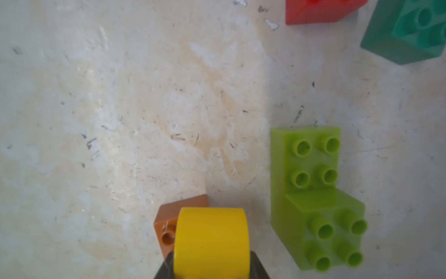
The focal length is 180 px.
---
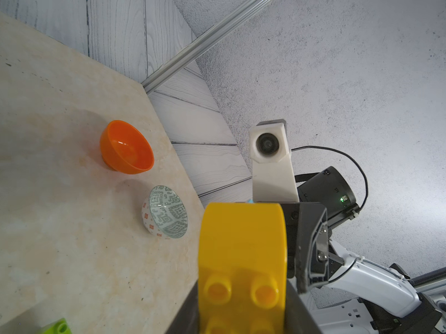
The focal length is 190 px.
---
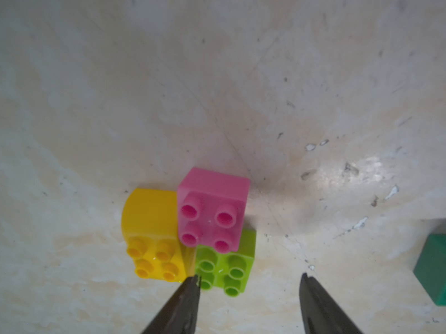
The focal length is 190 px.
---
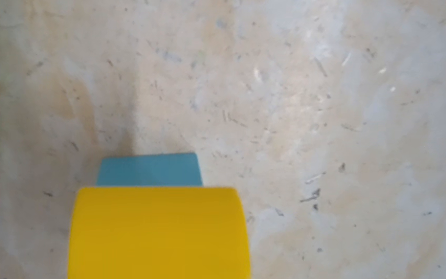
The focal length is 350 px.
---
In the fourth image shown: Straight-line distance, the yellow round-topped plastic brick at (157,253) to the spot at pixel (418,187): 109mm.
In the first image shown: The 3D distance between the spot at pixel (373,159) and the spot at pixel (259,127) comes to 82mm.
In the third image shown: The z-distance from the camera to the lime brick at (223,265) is 100mm.
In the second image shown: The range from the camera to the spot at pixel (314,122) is 608mm.
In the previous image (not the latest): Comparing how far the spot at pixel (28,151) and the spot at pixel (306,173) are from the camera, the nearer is the spot at pixel (306,173).
